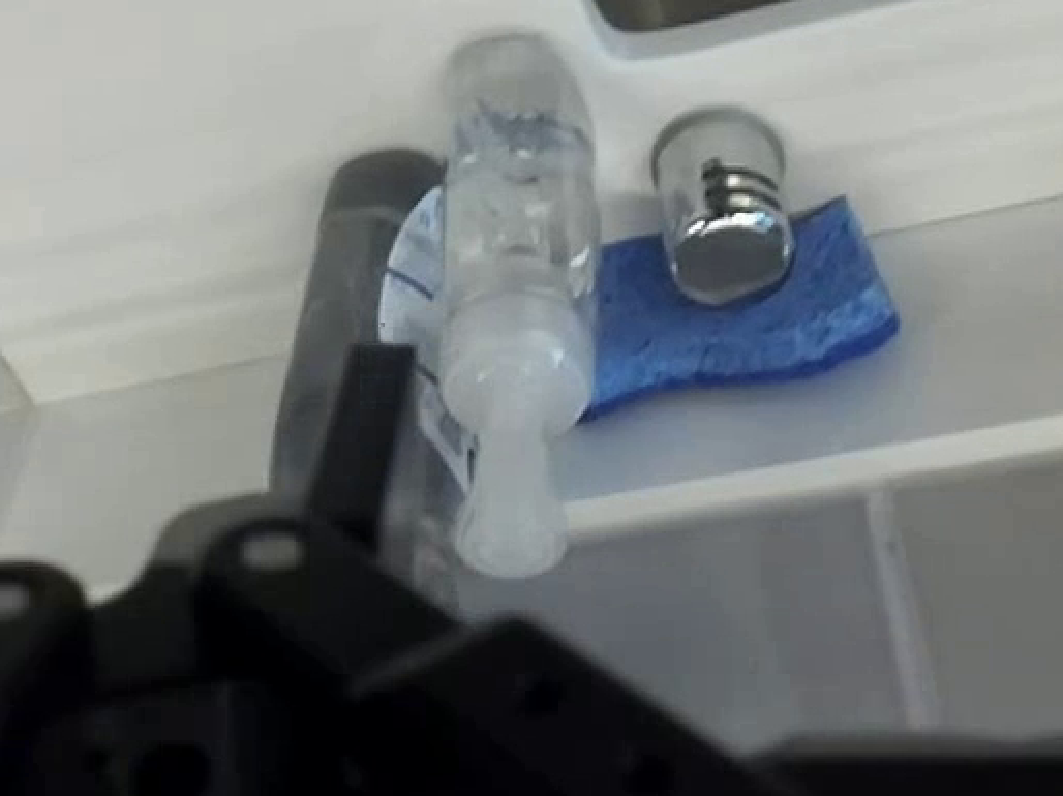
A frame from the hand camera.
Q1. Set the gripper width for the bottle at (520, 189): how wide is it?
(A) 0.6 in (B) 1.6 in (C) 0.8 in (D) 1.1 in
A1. B

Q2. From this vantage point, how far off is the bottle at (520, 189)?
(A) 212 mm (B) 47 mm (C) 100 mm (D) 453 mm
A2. D

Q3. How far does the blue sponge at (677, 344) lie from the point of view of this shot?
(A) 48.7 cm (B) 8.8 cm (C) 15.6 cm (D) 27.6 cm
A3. A

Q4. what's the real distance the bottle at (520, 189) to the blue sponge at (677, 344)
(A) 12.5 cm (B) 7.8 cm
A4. B

